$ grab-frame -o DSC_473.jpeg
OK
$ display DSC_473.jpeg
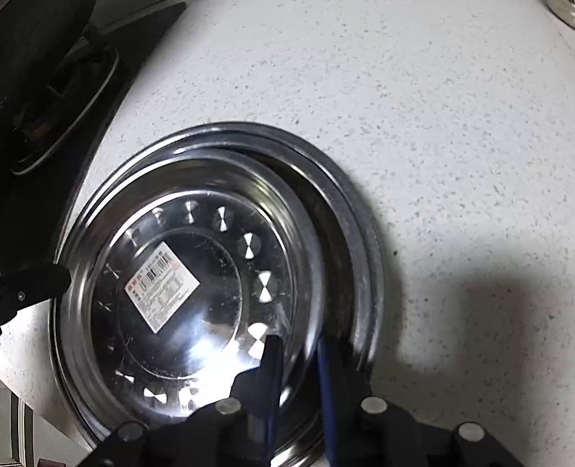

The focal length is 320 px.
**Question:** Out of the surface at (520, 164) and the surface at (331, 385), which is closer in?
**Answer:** The surface at (331, 385)

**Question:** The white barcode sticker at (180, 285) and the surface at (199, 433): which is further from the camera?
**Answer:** The white barcode sticker at (180, 285)

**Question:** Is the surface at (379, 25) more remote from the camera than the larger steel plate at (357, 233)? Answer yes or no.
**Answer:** Yes

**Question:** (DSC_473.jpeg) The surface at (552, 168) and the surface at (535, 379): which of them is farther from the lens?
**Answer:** The surface at (552, 168)

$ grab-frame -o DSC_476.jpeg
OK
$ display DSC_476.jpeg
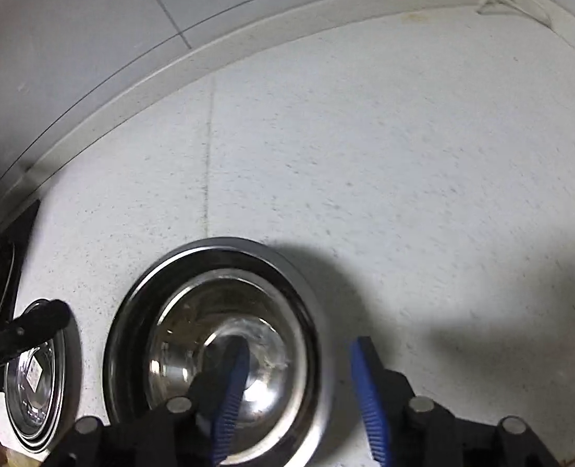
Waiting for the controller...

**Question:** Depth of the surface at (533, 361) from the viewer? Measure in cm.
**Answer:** About 15.2 cm

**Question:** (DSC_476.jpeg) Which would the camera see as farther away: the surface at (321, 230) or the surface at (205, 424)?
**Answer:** The surface at (321, 230)

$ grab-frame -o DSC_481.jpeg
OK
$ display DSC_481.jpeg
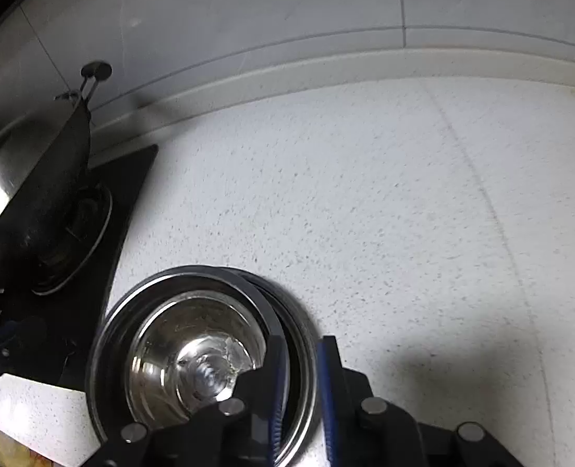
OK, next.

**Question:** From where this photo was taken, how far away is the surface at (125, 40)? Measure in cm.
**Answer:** About 40.6 cm

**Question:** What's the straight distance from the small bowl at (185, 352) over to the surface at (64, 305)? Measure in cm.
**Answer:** About 24.4 cm

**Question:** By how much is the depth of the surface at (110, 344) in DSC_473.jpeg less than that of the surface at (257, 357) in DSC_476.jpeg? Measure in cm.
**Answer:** 8.1 cm

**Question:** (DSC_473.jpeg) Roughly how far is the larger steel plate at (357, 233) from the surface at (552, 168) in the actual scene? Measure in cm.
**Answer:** About 12.4 cm

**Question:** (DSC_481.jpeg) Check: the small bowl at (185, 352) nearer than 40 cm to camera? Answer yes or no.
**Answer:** Yes

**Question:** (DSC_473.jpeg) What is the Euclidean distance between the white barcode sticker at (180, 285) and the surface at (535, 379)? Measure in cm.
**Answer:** About 16.1 cm

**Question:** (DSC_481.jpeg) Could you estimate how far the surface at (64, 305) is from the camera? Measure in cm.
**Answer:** About 34.2 cm

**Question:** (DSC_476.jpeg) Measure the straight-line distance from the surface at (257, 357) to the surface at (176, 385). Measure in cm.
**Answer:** About 6.7 cm

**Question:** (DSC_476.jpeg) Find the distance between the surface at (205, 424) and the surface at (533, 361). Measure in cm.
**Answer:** About 20.4 cm

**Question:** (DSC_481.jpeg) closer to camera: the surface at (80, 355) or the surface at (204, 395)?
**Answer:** The surface at (204, 395)

